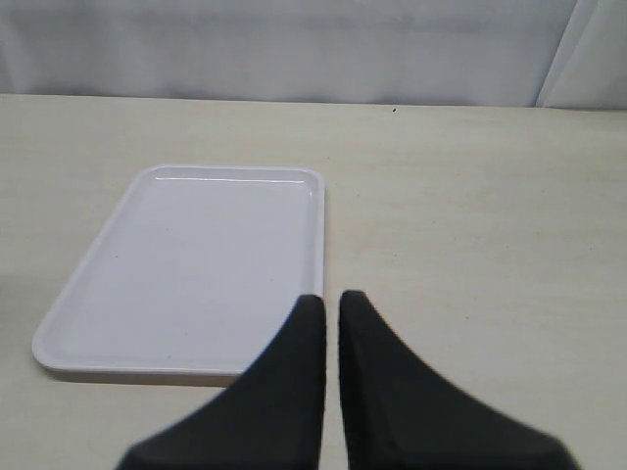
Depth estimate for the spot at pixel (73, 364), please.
0.323 m
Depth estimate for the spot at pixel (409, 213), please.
0.484 m
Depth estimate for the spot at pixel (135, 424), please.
0.298 m
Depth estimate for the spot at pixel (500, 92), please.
0.693 m
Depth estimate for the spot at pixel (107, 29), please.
0.660 m
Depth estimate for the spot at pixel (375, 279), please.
0.406 m
